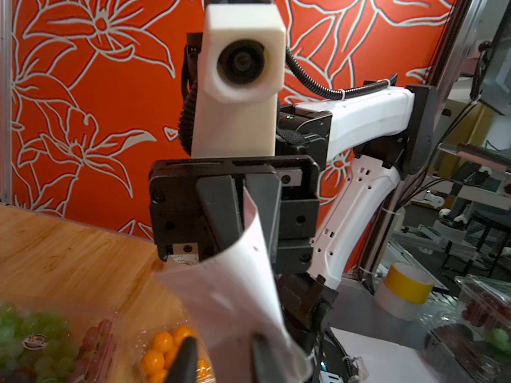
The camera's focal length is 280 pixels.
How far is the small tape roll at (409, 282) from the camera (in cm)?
66.7
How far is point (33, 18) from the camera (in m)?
0.69
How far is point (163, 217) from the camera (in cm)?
17.4
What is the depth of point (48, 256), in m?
0.58
